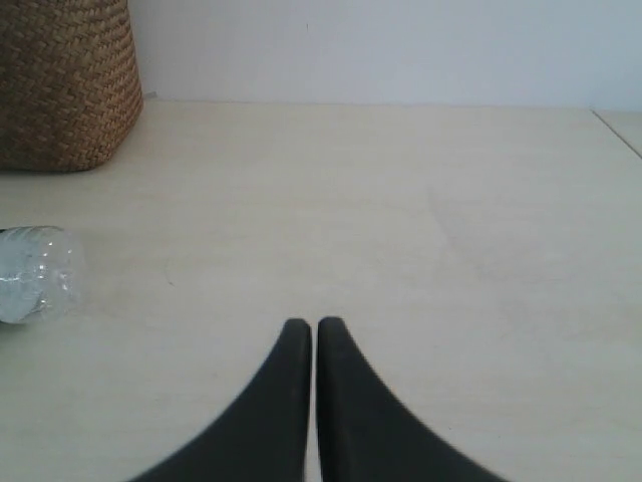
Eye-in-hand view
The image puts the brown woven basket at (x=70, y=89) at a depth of forty-six centimetres.
